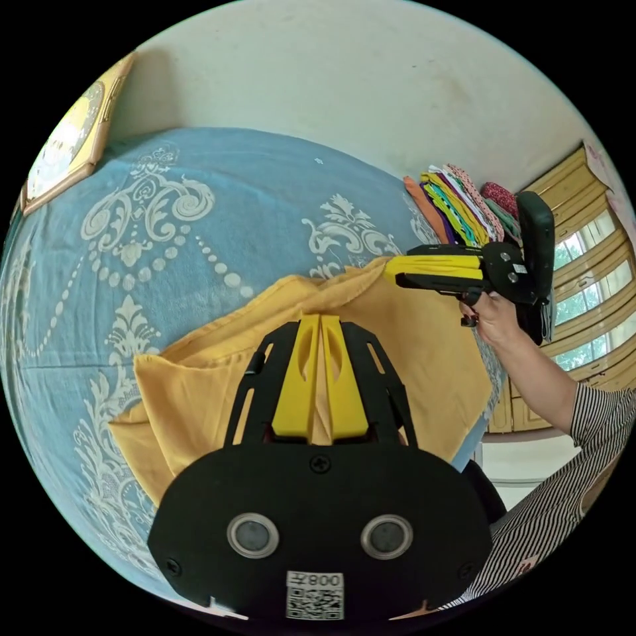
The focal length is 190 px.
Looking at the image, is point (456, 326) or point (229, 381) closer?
point (229, 381)

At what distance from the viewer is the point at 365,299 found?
15.26 inches

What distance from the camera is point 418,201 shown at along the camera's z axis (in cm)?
79.7

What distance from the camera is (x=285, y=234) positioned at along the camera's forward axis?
36.9cm

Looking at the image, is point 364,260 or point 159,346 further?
point 364,260

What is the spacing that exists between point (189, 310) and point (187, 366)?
0.088m

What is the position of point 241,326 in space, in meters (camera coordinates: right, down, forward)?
(-0.121, 0.005, 0.273)

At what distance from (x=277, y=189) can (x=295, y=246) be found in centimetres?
18.6

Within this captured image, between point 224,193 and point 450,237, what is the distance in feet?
3.217

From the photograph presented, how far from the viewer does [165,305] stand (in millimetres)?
233

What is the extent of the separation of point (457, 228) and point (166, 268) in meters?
1.109

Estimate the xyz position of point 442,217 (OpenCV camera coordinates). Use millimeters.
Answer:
(635, -545, 742)

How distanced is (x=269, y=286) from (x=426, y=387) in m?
0.440

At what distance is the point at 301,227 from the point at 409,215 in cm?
61.6

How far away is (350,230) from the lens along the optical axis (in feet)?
1.532

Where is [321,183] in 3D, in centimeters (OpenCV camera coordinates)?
(0.6, -43.4, 48.1)

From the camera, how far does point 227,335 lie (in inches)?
10.31

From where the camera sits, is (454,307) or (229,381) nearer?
(229,381)

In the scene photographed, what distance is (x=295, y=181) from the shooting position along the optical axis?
0.432m

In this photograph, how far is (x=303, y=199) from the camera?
423mm

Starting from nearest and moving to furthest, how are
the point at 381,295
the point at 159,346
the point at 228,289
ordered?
1. the point at 159,346
2. the point at 228,289
3. the point at 381,295

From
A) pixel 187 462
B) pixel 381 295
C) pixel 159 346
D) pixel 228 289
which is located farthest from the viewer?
pixel 381 295

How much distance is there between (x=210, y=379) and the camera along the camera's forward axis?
0.227 metres
